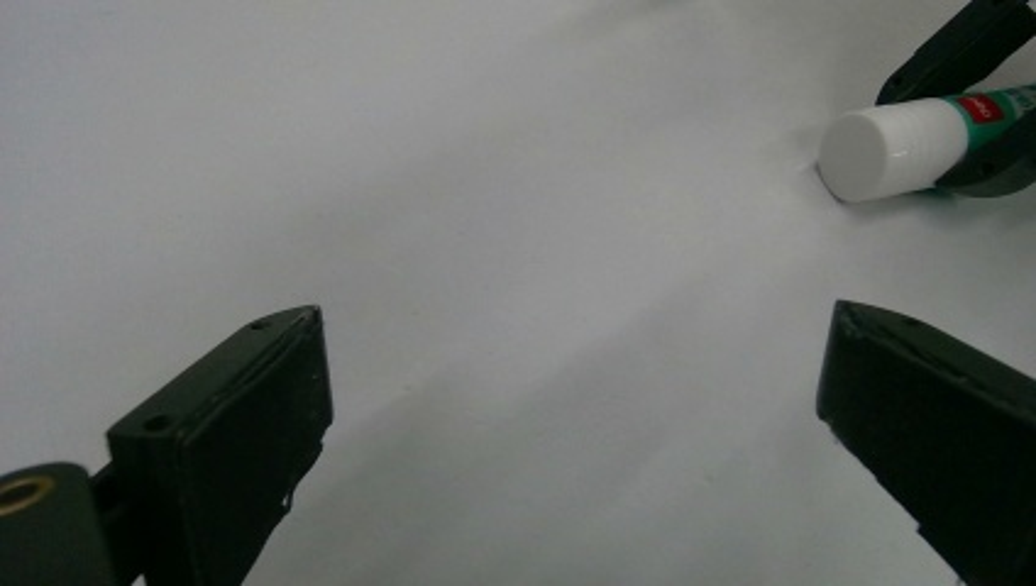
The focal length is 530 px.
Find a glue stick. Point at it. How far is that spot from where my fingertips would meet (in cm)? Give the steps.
Where the fingertips would meet: at (563, 328), depth ≈ 11.4 cm
Glue stick: at (893, 145), depth ≈ 14.2 cm
Forward = object depth - fingertip depth = 14.2 - 11.4 = 2.8 cm
Right of the fingertips ≈ 9.2 cm
Down from the fingertips ≈ -4.8 cm
Straight-line distance = √(forward² + right² + down²) = √(2.8² + 9.2² + (-4.8)²) = 10.7 cm
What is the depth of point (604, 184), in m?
0.160
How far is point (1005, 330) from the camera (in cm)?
14.2
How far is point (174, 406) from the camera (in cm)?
6.3
